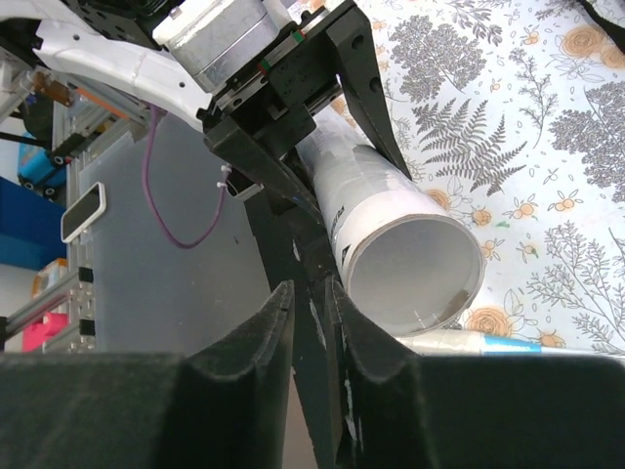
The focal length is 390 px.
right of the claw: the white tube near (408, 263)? Yes.
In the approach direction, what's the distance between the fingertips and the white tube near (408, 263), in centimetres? Roughly 3.3 centimetres.
